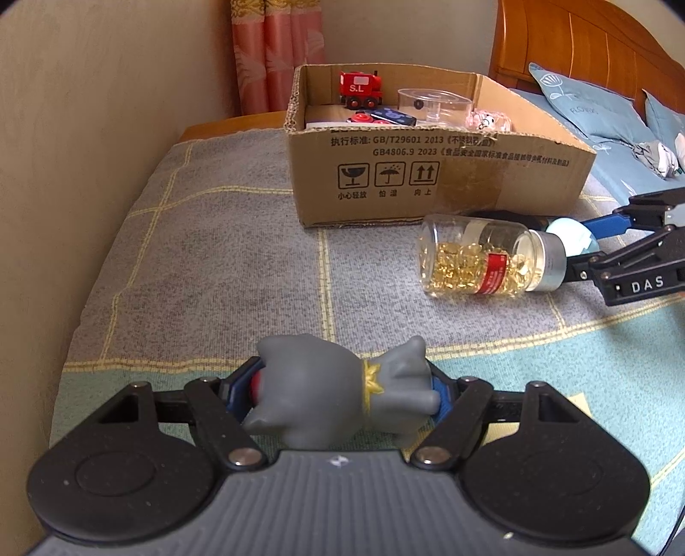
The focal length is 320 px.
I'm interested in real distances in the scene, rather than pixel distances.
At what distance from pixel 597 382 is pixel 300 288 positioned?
0.20 m

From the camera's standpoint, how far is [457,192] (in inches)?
8.38

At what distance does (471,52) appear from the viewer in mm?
1002

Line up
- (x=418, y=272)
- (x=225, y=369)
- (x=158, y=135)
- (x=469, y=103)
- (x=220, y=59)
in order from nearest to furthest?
(x=225, y=369) → (x=418, y=272) → (x=469, y=103) → (x=158, y=135) → (x=220, y=59)

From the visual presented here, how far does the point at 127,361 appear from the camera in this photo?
158 millimetres

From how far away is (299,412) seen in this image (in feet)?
0.34

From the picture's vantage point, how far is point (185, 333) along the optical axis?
0.17 meters

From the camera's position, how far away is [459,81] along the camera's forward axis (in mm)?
349

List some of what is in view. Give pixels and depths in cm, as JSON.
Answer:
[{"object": "red toy train", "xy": [360, 88], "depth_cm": 33.2}, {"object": "box", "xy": [428, 180], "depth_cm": 20.3}]

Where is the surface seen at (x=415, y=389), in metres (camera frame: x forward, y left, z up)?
(0.113, -0.029, -0.038)

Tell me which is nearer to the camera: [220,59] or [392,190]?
[392,190]

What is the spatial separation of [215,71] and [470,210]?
562 mm

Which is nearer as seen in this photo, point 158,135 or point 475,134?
point 475,134

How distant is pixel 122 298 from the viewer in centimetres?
18.7

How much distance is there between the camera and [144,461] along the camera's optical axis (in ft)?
0.17

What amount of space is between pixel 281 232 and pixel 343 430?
0.15 metres

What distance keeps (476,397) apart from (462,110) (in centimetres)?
31.5

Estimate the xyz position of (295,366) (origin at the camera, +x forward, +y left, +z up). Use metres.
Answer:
(0.113, 0.016, -0.029)
